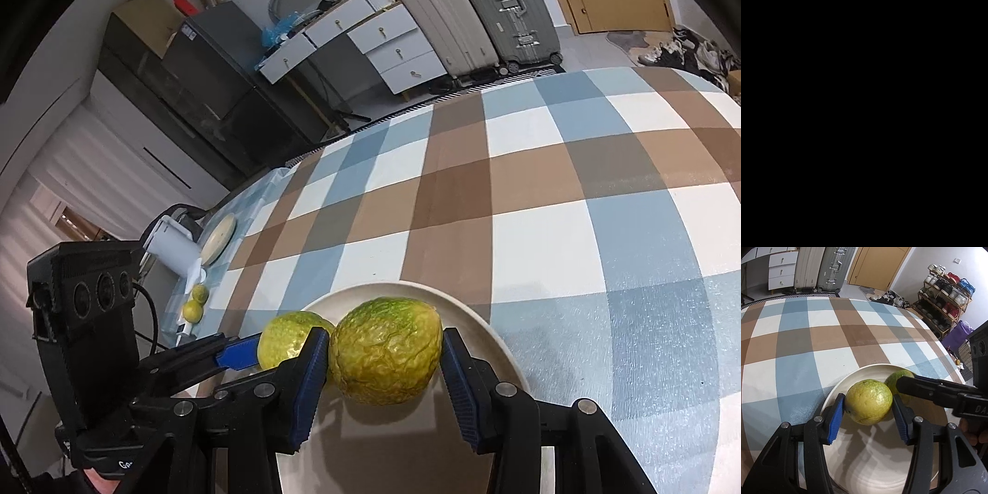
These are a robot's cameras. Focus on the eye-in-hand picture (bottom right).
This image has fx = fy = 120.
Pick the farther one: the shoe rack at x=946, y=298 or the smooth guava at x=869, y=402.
The shoe rack.
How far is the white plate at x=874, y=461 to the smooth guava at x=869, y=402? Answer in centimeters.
10.3 cm.
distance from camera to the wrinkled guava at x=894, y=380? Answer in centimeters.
15.6 cm.
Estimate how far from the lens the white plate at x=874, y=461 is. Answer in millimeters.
126 mm.
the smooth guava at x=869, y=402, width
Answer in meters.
0.048 m.
